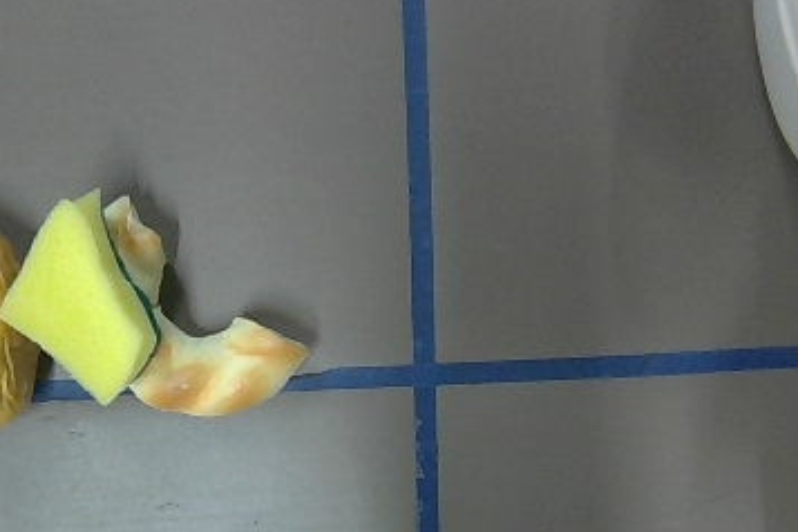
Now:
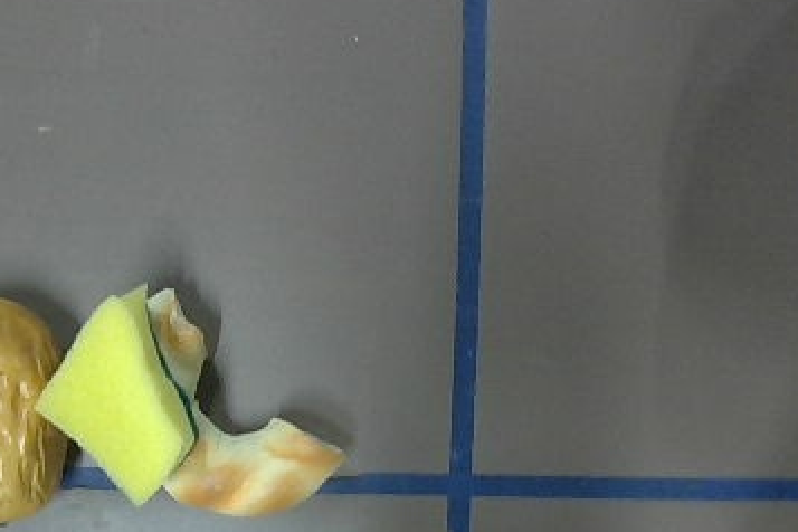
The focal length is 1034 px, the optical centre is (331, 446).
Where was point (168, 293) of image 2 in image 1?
[124, 201]
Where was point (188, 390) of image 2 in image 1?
[150, 294]
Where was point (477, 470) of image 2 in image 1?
[440, 358]
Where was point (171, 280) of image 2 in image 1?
[126, 188]
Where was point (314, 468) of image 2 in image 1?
[278, 363]
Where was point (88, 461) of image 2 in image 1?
[59, 373]
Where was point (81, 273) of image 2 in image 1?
[39, 188]
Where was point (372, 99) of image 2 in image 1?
out of view
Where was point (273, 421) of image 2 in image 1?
[236, 320]
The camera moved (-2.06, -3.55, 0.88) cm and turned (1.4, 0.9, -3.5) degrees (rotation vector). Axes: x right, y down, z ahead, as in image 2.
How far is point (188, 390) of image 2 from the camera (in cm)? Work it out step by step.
Same point in image 1: (150, 294)
Lens distortion: small
With the camera's turn undone = (150, 294) rotated by (-1.4, -0.9, 3.5) degrees = (143, 308)
Disparity in y = 308 − 390 = -82 px
Pixels from centre = 308 − 446 = -138 px
Depth = (focal length × move down − pixels from centre × move ahead) / disparity = (1034 × (-3.55) − (-138) × 0.88) / (-82) = (-3670.7 − (-121.44)) / (-82) = -3549.26 / (-82) = 43.3 cm
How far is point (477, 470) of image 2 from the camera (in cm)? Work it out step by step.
Same point in image 1: (440, 358)
Lens distortion: small
With the camera's turn undone = (440, 358) rotated by (-1.4, -0.9, 3.5) degrees = (428, 390)
Disparity in y = 390 − 470 = -80 px
Pixels from centre = 390 − 446 = -56 px
Depth = (focal length × move down − pixels from centre × move ahead) / disparity = (1034 × (-3.55) − (-56) × 0.88) / (-80) = (-3670.7 − (-49.28)) / (-80) = -3621.42 / (-80) = 45.3 cm
